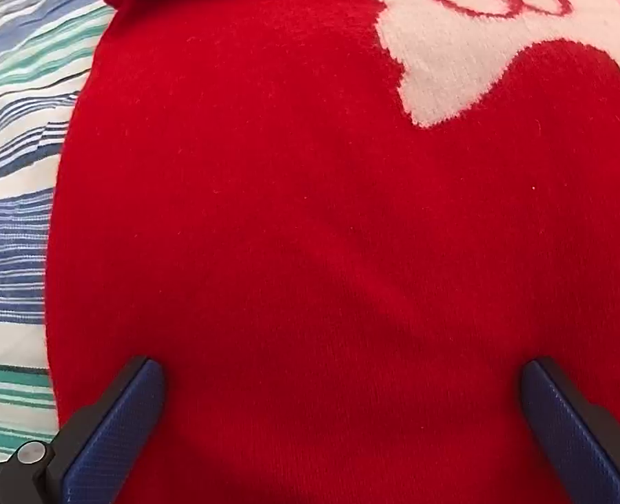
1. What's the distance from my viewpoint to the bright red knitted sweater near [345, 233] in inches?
4.0
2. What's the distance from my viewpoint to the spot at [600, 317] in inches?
3.2
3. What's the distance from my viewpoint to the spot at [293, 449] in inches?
3.3
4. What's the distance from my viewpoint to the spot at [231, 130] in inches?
4.8
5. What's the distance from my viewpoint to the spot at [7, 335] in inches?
4.4
